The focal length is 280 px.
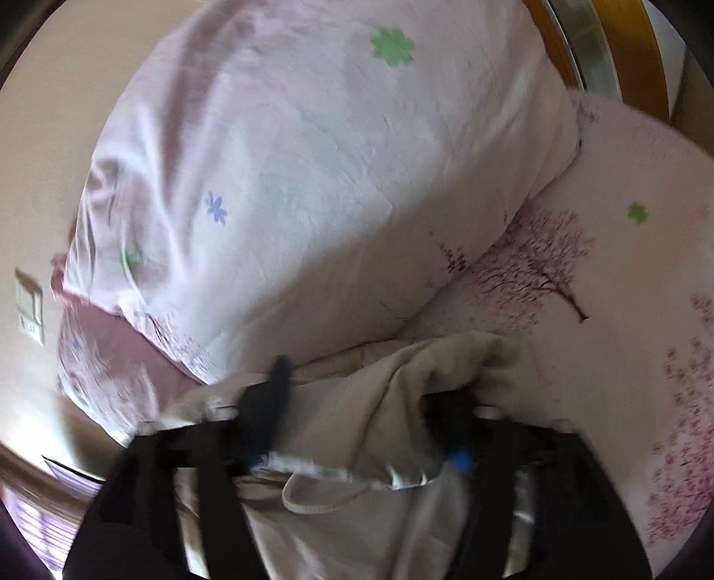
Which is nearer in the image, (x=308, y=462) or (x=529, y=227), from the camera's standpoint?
(x=308, y=462)

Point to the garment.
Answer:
[357, 401]

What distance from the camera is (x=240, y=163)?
15.0 cm

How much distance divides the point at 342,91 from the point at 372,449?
6.72 inches

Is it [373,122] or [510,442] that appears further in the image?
[373,122]

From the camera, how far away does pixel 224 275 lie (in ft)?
0.611

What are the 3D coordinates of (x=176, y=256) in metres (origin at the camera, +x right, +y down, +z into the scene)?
(-0.151, -0.033, 0.194)

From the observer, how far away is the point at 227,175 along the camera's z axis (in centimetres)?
15.5

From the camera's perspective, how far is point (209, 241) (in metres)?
0.178

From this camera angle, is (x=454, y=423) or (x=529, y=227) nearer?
(x=454, y=423)

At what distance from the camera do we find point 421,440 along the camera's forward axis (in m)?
0.087

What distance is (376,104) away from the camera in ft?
0.411

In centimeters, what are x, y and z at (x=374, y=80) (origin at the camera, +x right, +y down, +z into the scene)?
(1.0, -11.9, 11.8)

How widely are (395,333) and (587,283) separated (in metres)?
0.141

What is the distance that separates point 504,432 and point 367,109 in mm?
162

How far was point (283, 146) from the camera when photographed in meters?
0.141

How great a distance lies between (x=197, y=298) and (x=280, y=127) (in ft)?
0.501

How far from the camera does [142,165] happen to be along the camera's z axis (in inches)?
6.37
